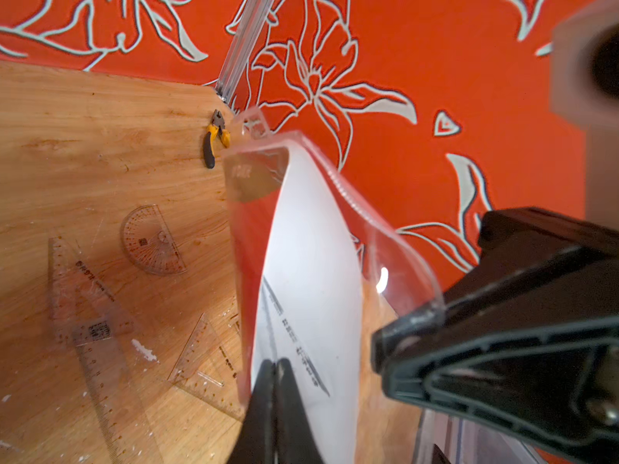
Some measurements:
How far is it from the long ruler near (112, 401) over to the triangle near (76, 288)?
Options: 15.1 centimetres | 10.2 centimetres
10.2 centimetres
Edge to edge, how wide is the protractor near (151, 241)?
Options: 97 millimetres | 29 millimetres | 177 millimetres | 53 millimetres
53 millimetres
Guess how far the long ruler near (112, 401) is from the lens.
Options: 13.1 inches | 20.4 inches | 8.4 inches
8.4 inches
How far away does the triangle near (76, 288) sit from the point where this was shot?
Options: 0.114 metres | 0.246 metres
0.246 metres
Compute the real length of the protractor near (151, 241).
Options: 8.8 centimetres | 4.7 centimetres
8.8 centimetres
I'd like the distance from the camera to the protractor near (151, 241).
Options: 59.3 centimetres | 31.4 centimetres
31.4 centimetres
